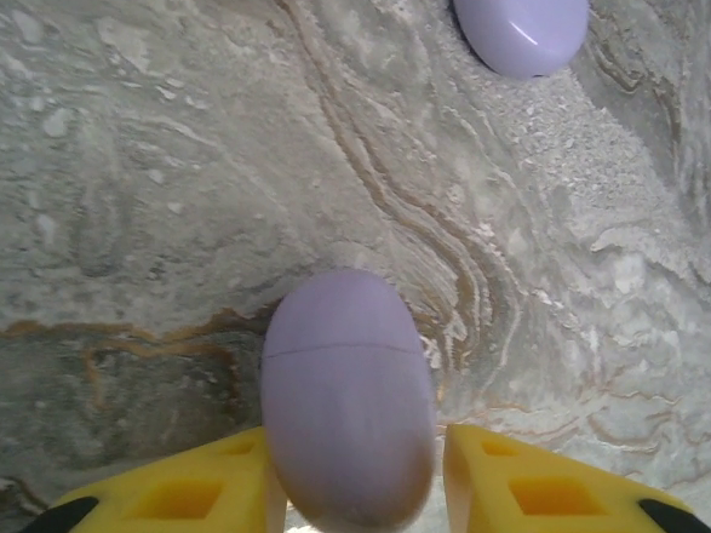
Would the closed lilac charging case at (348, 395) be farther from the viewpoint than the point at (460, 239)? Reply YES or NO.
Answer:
NO
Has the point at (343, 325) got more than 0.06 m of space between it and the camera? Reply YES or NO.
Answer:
YES
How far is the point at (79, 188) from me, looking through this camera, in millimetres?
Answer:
about 85 mm
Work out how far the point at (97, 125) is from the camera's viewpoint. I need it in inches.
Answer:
about 3.4 in
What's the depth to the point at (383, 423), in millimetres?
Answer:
about 69 mm
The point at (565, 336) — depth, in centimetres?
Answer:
about 16.3 cm
